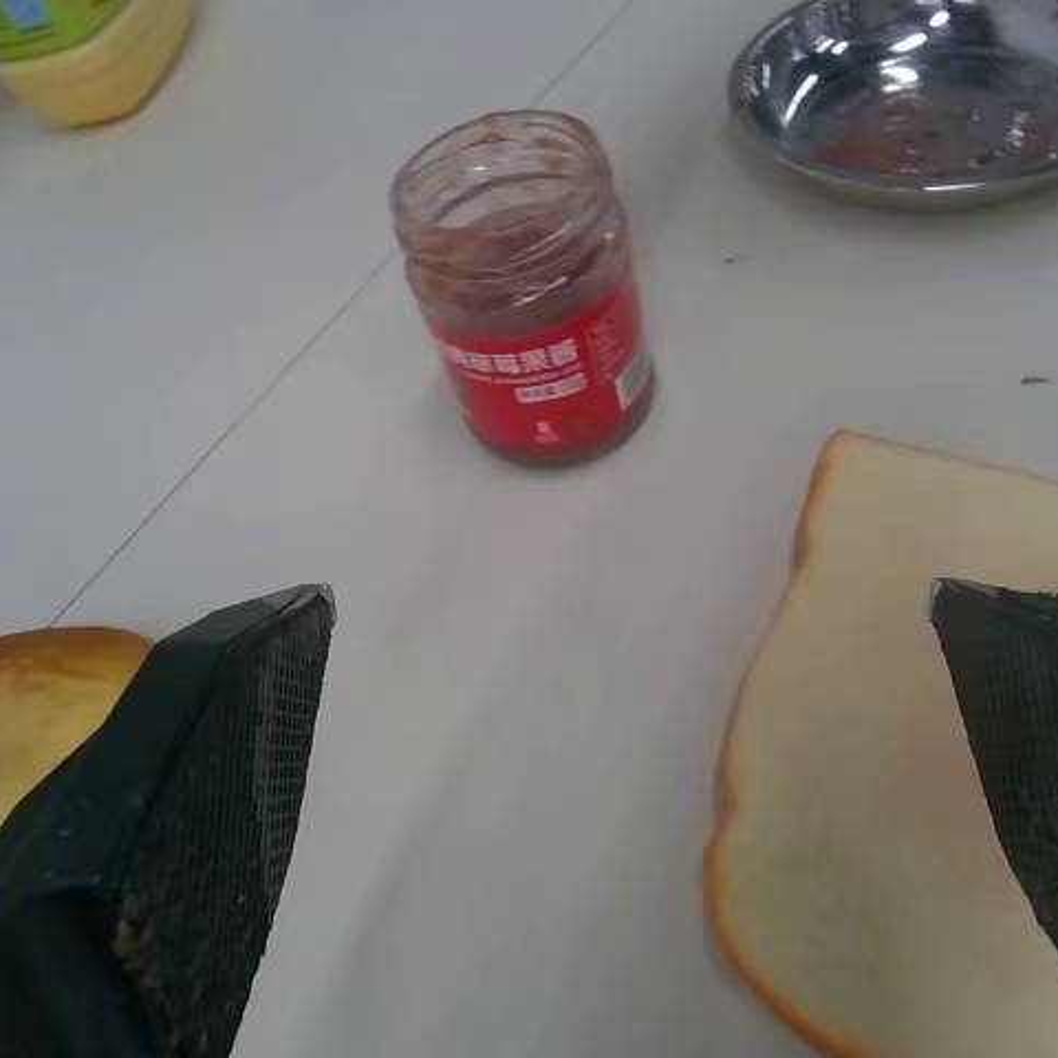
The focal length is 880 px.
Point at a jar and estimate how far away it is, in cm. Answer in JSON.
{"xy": [530, 287], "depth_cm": 20.0}
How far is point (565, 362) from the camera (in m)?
0.216
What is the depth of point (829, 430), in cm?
23.6
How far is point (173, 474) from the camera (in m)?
0.285
